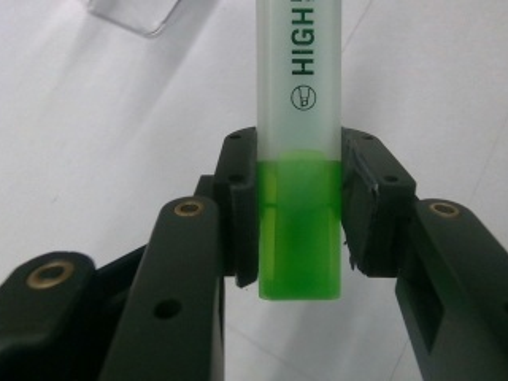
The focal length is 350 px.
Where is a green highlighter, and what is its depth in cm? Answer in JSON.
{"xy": [299, 143], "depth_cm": 8.9}
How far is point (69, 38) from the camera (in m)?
0.22
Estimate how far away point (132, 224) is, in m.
0.18
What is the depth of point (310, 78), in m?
0.09
